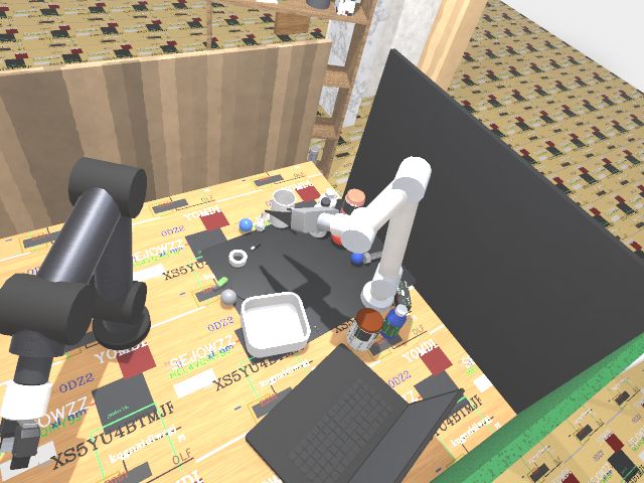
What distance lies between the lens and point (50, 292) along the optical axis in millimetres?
681

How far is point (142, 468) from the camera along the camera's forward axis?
919 mm

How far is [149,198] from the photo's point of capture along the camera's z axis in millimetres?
1433

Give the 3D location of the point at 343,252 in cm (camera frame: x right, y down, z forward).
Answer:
(6.9, 3.4, 140.6)

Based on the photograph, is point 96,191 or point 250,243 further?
point 250,243

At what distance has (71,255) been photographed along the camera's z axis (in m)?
0.732

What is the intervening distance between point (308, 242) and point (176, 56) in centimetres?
63.8

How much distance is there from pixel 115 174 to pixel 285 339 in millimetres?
592

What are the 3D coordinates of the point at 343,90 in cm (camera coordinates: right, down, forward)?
(10.8, -75.4, 220.2)

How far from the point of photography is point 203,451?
963 millimetres

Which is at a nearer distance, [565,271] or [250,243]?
[565,271]

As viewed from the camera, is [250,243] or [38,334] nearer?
[38,334]

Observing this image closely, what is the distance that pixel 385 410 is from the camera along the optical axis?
3.576 ft

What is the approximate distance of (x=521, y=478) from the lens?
1.694m

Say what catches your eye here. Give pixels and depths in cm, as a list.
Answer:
- can (364, 329): 111.2 cm
- mug (284, 199): 141.8 cm
- box (403, 295): 130.7 cm
- bottle (393, 322): 117.2 cm

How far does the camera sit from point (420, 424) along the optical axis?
0.944m

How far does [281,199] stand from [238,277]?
11.88 inches

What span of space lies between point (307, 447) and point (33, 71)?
103.9cm
